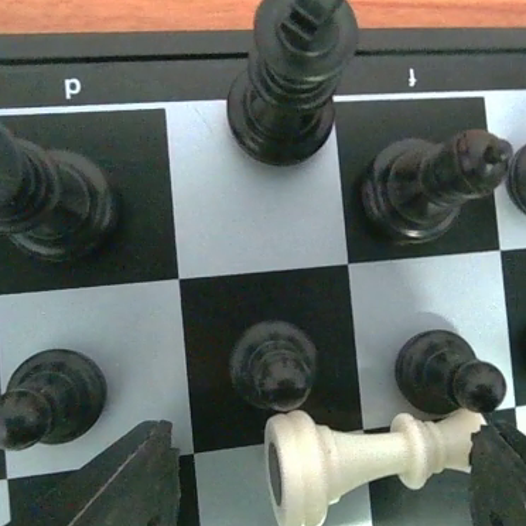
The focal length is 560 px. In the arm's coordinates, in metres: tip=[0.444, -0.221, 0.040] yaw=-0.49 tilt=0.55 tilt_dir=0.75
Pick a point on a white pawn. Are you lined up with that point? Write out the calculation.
White pawn: at (317, 463)
Going straight down, the gripper lands at: (325, 458)
Offset right in the image ≈ -0.003 m
Offset up in the image ≈ 0.002 m
Image right, in the arm's axes = (cos(yaw), sin(yaw)) = (cos(-0.49), sin(-0.49)) = (0.882, -0.471)
Image up, in the arm's axes = (-sin(yaw), cos(yaw)) = (0.471, 0.882)
Move = offset right · image right + offset up · image up = -0.003 · (0.882, -0.471) + 0.002 · (0.471, 0.882) = (-0.002, 0.003) m
Target = tip + move = (0.444, -0.221) + (-0.002, 0.003) = (0.442, -0.218) m
Distance to move = √((-0.002)² + 0.003²) = 0.004 m
Lined up (within 0.02 m)? 0.004 < 0.02, so yes
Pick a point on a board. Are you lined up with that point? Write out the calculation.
Board: at (229, 241)
Going straight down, the gripper lands at: (325, 458)
Offset right in the image ≈ -0.016 m
Offset up in the image ≈ 0.038 m
Image right, in the arm's axes = (cos(yaw), sin(yaw)) = (cos(-0.49), sin(-0.49)) = (0.882, -0.471)
Image up, in the arm's axes = (-sin(yaw), cos(yaw)) = (0.471, 0.882)
Move = offset right · image right + offset up · image up = -0.016 · (0.882, -0.471) + 0.038 · (0.471, 0.882) = (0.004, 0.041) m
Target = tip + move = (0.444, -0.221) + (0.004, 0.041) = (0.448, -0.180) m
Distance to move = √(0.004² + 0.041²) = 0.041 m
Lined up (within 0.02 m)? 0.041 ≥ 0.02, so no
